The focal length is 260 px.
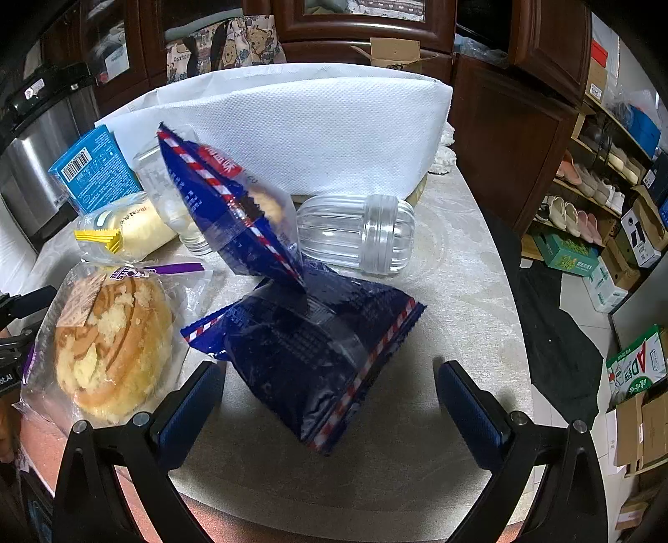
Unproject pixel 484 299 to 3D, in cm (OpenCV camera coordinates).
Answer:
(9.3, 0.5, 13.5)

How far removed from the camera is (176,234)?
0.158 m

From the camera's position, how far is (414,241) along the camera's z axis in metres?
0.163

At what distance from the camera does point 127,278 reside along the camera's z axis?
9.9 centimetres

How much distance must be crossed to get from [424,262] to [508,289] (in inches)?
2.46

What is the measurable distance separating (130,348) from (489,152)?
73.1 cm

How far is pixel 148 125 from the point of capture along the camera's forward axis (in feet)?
0.370

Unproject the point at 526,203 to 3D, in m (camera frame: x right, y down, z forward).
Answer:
(0.593, -0.266, 0.577)

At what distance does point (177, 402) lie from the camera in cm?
7.2

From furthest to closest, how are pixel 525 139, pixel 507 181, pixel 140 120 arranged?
pixel 507 181, pixel 525 139, pixel 140 120

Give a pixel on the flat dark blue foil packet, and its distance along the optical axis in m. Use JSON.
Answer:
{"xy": [317, 355], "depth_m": 0.083}

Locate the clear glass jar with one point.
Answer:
[167, 201]

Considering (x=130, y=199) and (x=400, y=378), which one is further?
(x=130, y=199)

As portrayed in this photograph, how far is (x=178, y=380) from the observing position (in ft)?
0.356

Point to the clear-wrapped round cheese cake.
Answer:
[113,338]

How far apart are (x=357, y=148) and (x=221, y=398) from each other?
137 millimetres

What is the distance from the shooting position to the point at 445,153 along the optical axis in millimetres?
208

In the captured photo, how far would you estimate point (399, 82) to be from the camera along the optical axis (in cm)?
8.8

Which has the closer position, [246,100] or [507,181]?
[246,100]

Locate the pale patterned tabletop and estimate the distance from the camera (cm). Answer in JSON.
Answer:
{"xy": [459, 293], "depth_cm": 13.9}

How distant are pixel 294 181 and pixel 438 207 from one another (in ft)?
0.403
